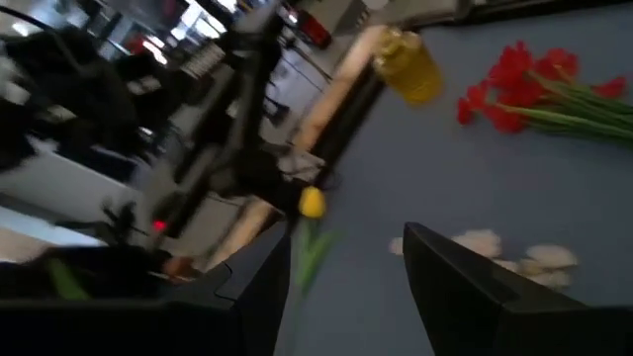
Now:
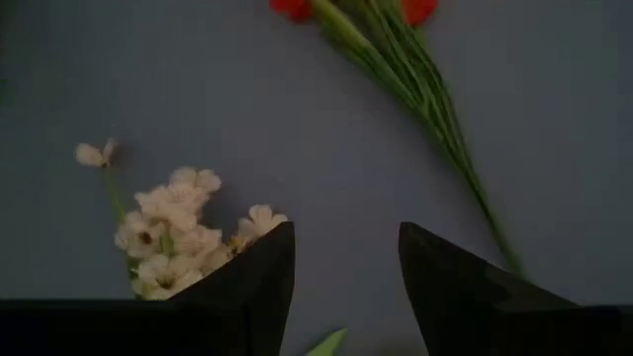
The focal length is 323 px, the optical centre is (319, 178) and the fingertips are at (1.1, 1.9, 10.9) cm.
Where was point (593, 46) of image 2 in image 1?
out of view
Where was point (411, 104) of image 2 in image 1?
out of view
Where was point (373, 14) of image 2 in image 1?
[569, 101]
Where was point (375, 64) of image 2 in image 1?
[594, 128]
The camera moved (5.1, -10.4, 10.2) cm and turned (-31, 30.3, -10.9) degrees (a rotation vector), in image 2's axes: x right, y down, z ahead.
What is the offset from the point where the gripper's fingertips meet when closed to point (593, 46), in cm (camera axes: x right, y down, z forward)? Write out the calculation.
In image 1: out of view, so can't triangulate
Depth by eye ≈ 18.8 cm
Right of the camera ≈ 16.2 cm
Down from the camera ≈ -7.8 cm
From the fingertips = (right, down, depth) - fingertips = (16.2, -7.8, 18.8) - (1.1, 1.9, 10.9) = (15.1, -9.7, 7.9) cm
Between the fingers? no
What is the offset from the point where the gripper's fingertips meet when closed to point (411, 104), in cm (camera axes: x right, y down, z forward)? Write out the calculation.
In image 1: out of view, so can't triangulate
Depth by eye ≈ 19.3 cm
Right of the camera = (x - centre x) · depth / focal length = (411 - 319) · 19.3 / 323 = 5.5 cm
Down from the camera = (y - centre y) · depth / focal length = (104 - 178) · 19.3 / 323 = -4.4 cm
From the fingertips = (right, down, depth) - fingertips = (5.5, -4.4, 19.3) - (1.1, 1.9, 10.9) = (4.4, -6.3, 8.4) cm
Between the fingers? no
